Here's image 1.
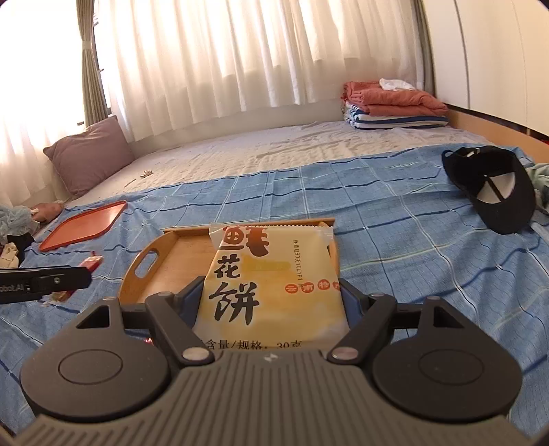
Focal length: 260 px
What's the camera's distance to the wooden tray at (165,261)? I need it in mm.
Approx. 480 mm
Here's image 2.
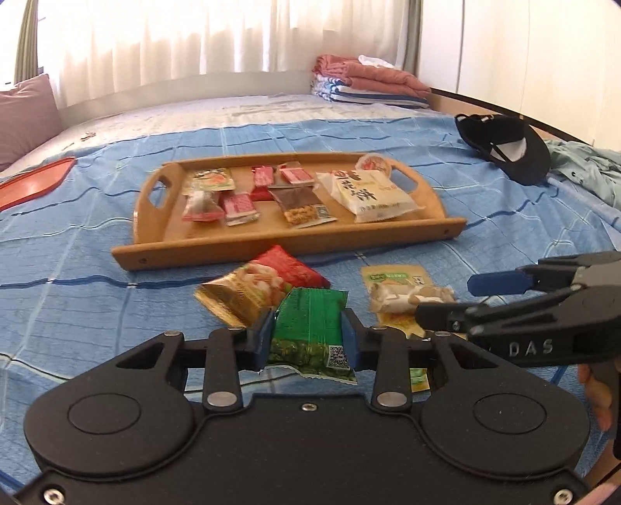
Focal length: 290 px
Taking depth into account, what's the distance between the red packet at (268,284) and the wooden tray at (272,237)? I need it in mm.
Approx. 70 mm
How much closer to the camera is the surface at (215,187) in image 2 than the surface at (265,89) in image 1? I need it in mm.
1120 mm
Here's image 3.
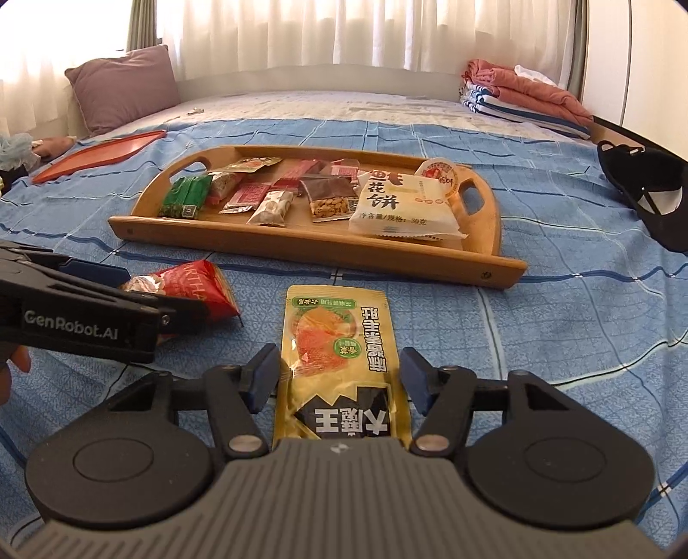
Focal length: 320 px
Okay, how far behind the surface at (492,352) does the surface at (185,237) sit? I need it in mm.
Approx. 74 mm
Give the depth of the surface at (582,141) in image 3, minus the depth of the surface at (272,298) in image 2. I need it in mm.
781 mm
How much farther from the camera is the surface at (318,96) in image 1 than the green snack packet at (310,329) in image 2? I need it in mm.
1324 mm
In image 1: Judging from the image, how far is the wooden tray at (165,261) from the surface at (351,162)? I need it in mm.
Approx. 641 mm
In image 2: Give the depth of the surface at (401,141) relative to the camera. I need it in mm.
Approx. 656 mm
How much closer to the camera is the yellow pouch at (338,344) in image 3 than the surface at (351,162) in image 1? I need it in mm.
659 mm
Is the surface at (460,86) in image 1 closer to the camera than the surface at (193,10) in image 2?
Yes
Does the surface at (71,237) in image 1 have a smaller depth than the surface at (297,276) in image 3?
No
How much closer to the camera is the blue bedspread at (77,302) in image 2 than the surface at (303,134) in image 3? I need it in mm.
401 mm
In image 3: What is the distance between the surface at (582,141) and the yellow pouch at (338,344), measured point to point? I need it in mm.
Approx. 1431 mm
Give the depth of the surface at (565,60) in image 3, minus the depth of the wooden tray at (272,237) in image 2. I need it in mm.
831 mm
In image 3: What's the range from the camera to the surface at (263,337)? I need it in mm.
Approx. 185 mm
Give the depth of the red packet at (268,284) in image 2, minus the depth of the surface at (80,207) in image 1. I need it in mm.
-769 mm
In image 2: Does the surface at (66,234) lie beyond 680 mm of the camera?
No
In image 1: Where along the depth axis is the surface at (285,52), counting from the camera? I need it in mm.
Approx. 1329 mm
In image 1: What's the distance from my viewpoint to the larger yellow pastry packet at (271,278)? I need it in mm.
Approx. 133 mm
